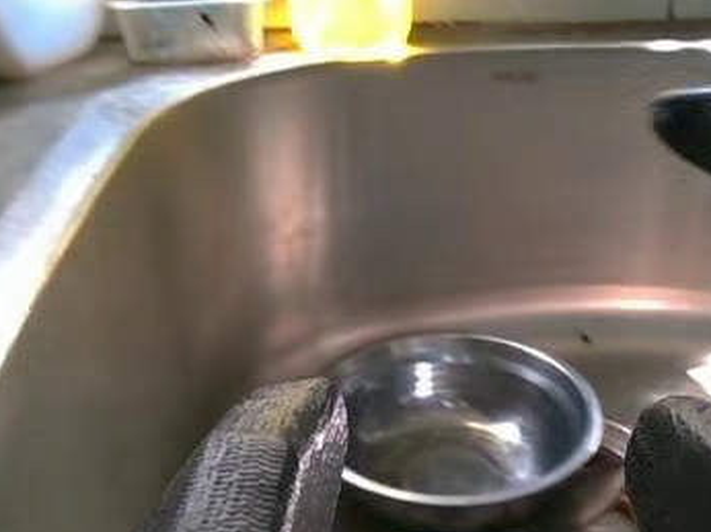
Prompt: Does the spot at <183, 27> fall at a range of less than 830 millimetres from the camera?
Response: Yes.

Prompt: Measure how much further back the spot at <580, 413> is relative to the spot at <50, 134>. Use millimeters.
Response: It's 71 millimetres farther away.

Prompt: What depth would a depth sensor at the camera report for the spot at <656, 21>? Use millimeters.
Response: It's 570 millimetres away.

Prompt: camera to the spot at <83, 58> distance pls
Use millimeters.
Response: 501 millimetres or so.

